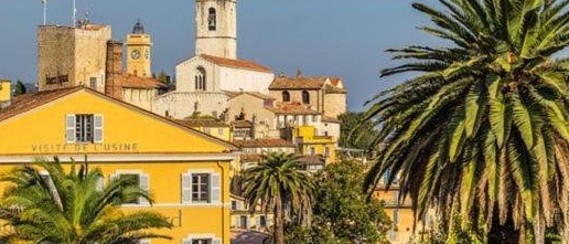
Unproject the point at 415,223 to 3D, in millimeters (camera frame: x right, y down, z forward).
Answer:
(2693, 2091, 27068)

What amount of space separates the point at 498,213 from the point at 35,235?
11.7 metres

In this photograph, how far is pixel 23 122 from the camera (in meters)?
46.7

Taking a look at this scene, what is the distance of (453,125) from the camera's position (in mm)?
25123

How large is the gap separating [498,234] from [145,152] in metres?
23.0

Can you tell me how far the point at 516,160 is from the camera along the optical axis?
81.5 feet

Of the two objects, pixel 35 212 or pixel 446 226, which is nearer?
pixel 446 226

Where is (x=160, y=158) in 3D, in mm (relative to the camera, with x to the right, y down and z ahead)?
(-4467, 1310, 47290)

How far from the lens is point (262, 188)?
256 ft

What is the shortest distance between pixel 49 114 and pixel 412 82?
23260 millimetres

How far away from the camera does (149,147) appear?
155 ft

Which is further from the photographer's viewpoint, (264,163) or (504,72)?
(264,163)

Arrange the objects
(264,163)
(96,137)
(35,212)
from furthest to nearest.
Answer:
(264,163), (96,137), (35,212)

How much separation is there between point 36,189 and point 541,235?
13054 millimetres

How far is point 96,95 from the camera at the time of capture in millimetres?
47002

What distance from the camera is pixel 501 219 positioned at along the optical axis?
82.6ft

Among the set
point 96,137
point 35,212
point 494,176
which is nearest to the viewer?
point 494,176

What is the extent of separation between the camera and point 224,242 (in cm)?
4755

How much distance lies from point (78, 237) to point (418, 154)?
9.47 meters

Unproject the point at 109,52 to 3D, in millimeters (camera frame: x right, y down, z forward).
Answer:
(-7595, -3019, 57058)

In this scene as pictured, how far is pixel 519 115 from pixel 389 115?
3.11m

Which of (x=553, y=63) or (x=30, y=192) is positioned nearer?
(x=553, y=63)

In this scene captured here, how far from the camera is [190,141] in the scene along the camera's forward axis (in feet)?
156
